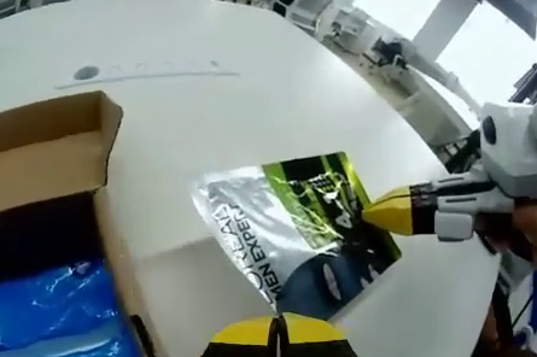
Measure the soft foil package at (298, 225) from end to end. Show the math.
Physical span: about 11.6 cm
Edges: (261, 166), (347, 302)
Span in pixels = sqrt((347 - 261)^2 + (302 - 166)^2) = 161 px
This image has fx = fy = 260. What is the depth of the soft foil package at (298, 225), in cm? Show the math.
Depth = focal length * physical span / span in pixels = 260 * 11.6 / 161 = 18.7 cm
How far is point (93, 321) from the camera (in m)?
0.094
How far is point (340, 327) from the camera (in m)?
0.201
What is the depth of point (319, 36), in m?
2.923
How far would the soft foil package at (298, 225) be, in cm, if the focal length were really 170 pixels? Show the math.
Depth = focal length * physical span / span in pixels = 170 * 11.6 / 161 = 12.2 cm
